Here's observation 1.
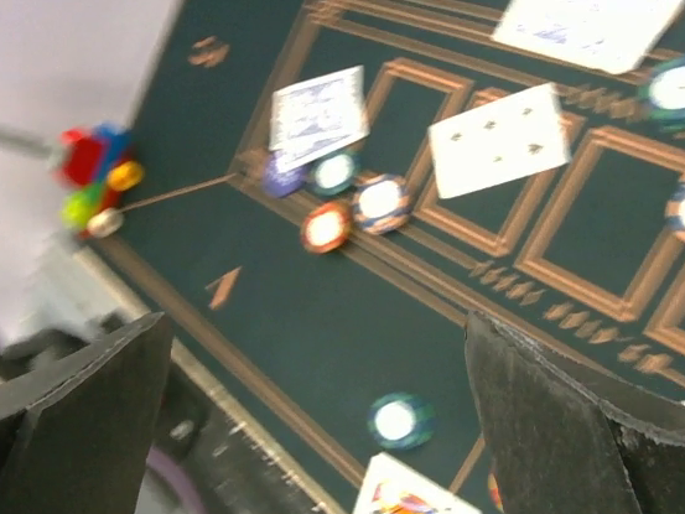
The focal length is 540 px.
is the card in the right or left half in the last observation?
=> right
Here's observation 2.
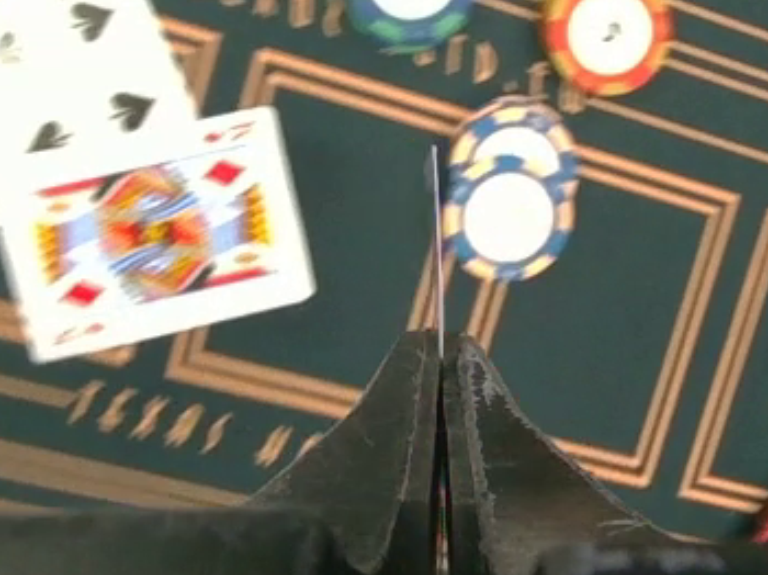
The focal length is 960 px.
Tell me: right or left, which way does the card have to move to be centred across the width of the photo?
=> right
